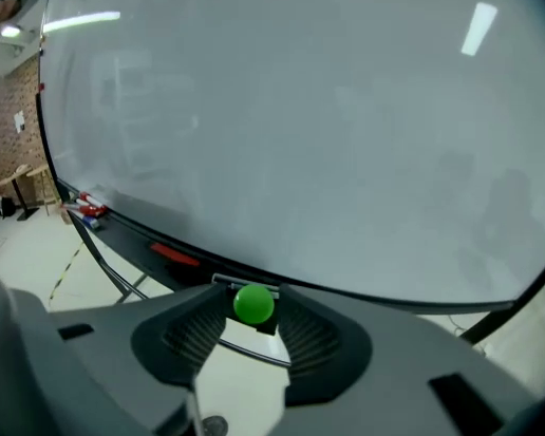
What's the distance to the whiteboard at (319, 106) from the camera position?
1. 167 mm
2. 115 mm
1. 167 mm
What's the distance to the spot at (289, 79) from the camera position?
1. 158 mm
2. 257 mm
1. 158 mm
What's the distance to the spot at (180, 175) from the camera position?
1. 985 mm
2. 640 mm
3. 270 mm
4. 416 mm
3. 270 mm
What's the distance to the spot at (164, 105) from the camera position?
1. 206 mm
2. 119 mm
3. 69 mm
1. 206 mm
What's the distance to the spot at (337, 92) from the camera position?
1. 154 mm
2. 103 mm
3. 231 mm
1. 154 mm
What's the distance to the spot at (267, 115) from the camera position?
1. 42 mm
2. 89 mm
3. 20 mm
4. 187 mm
4. 187 mm
